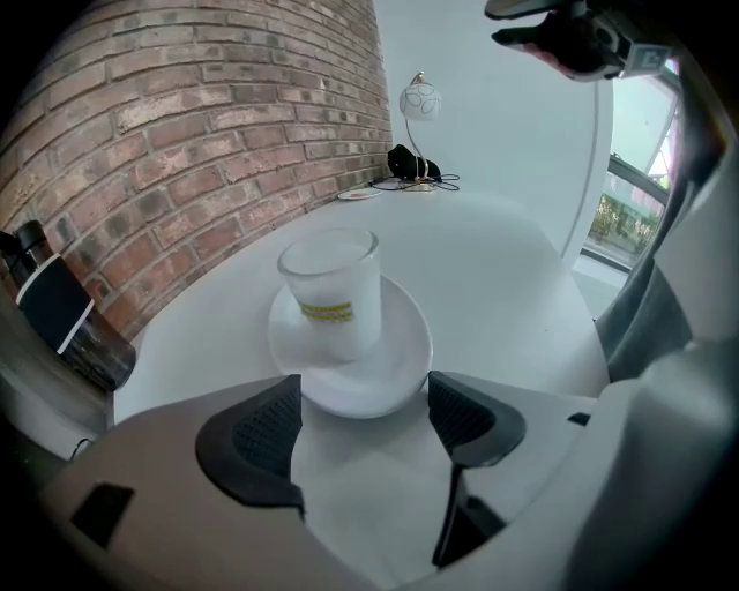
> Compute the depth of pixel x=490, y=319 in camera coordinates.
1. 79 mm
2. 146 mm
2.
> Compute the depth of pixel x=380, y=221 in camera coordinates.
1. 354 mm
2. 185 mm
3. 96 mm
4. 679 mm
1.
> Compute the depth of pixel x=438, y=170 in camera coordinates.
1. 620 mm
2. 1123 mm
1.
> Compute the depth of pixel x=296, y=232 in camera coordinates.
1. 1212 mm
2. 545 mm
3. 813 mm
4. 366 mm
4.
> Compute the depth of pixel x=529, y=306 in camera coordinates.
1. 148 mm
2. 223 mm
1.
> Compute the depth of pixel x=446, y=390 in camera coordinates.
1. 119 mm
2. 202 mm
3. 341 mm
4. 71 mm
4.
> How far is pixel x=360, y=195 from where the picture was taken?
1. 2117 mm
2. 270 mm
3. 1066 mm
4. 537 mm
4.
